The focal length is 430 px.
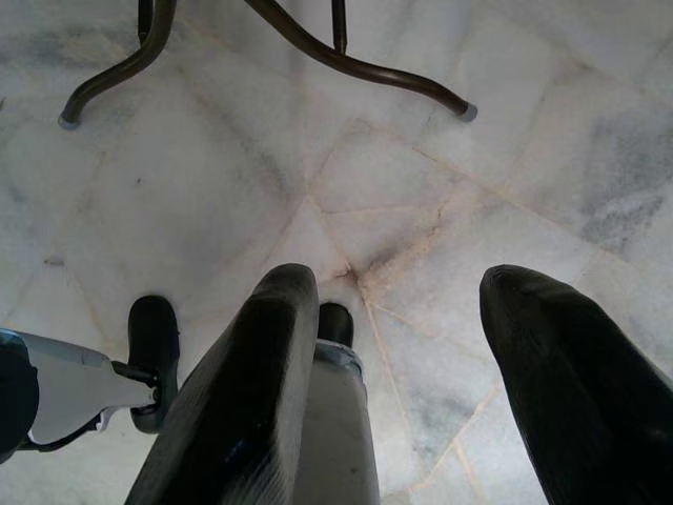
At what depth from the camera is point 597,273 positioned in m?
0.634

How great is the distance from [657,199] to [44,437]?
81.9cm

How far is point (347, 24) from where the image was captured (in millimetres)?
684

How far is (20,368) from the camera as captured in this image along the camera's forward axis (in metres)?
0.316

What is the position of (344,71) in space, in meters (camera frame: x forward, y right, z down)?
(0.528, 0.004, -0.221)

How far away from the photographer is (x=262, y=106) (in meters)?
0.676

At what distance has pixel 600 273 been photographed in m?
0.634

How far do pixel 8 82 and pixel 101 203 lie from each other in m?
0.258

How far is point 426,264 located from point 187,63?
500 mm

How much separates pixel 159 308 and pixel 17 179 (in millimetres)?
321

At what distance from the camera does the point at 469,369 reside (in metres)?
0.621

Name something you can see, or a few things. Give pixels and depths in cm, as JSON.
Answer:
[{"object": "tiled floor", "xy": [211, 189], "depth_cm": 66.6}]

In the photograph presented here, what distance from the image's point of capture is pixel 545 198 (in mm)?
647

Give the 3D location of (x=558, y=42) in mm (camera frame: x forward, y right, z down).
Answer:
(677, 348, -329)

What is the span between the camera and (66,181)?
0.673 metres
